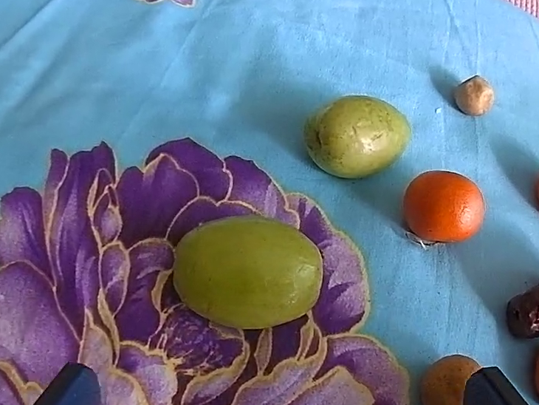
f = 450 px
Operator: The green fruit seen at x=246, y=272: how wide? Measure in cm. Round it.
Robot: Roughly 5 centimetres.
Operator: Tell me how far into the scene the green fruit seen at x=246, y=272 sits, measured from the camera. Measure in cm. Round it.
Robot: Roughly 14 centimetres.
